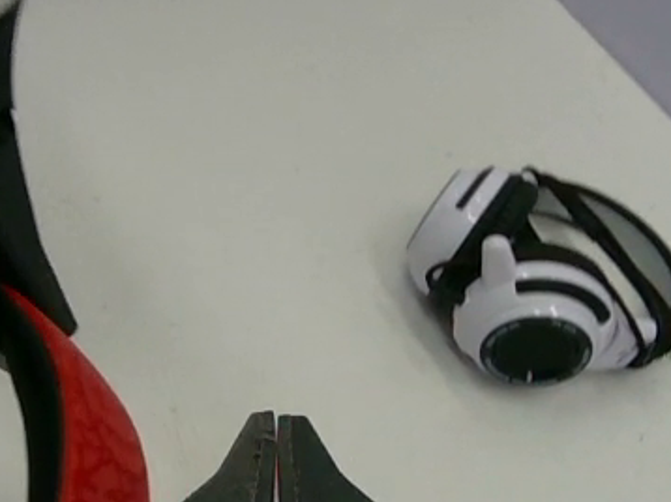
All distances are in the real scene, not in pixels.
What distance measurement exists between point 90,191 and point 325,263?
0.573ft

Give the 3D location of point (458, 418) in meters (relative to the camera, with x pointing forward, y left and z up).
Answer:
(0.473, -0.078, -0.108)

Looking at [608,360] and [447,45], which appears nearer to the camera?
[608,360]

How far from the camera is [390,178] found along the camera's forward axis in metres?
0.589

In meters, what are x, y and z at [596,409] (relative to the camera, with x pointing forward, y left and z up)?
(0.500, -0.175, -0.107)

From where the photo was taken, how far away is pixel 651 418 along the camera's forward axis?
1.658 ft

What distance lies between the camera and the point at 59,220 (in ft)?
1.641

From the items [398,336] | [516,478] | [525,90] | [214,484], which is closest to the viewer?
[214,484]

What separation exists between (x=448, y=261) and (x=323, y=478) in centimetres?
36.3

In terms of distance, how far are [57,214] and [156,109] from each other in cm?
12.8

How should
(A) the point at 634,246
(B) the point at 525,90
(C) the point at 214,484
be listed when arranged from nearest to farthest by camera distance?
(C) the point at 214,484
(A) the point at 634,246
(B) the point at 525,90

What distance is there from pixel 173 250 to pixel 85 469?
1.204 feet

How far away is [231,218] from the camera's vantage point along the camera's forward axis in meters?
0.532

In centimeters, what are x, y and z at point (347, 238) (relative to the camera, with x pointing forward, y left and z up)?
(54.4, -0.8, 0.8)

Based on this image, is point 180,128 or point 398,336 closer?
point 398,336

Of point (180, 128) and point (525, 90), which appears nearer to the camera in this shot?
point (180, 128)

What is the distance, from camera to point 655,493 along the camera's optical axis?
47.1cm

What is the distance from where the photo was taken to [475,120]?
0.653 meters

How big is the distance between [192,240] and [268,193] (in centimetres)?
7.4

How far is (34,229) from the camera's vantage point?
0.175m

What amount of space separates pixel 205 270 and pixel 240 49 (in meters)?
0.237

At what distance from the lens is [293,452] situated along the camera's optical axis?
11.4cm

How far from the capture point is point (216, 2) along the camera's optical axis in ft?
2.224
